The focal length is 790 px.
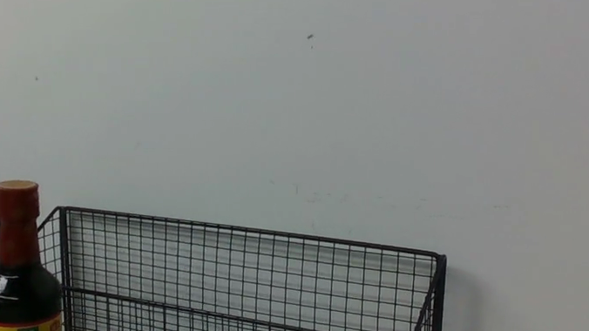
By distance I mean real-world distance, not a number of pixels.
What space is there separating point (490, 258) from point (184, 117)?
0.912ft

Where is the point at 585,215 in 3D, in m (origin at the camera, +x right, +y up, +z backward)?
(0.208, -0.037, -0.581)

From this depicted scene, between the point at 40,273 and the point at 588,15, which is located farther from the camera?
the point at 40,273

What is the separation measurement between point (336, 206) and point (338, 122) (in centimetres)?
6.9

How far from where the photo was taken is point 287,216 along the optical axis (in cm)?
66.2

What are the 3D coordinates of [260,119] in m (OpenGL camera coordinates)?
(-0.029, 0.038, -0.655)

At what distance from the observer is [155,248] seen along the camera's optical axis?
2.340ft

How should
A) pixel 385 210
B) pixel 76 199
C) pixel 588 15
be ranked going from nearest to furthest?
pixel 588 15
pixel 385 210
pixel 76 199

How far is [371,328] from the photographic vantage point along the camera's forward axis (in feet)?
2.141

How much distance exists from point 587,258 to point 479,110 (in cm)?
13.3

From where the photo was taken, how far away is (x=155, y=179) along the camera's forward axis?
699 mm

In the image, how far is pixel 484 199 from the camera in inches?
23.76

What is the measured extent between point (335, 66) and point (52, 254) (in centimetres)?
33.7

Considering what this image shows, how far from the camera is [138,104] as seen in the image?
693 millimetres

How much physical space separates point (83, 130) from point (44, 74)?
6.2 centimetres

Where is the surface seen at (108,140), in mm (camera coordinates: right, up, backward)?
(-168, 23, -710)

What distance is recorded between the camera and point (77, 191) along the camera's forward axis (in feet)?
2.397

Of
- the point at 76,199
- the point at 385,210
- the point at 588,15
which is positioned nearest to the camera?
the point at 588,15

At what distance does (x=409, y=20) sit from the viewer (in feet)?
1.972

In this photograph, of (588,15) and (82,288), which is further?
(82,288)

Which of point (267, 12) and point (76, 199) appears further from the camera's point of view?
point (76, 199)

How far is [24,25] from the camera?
72.0 cm

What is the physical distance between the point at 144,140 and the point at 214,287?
0.478 ft
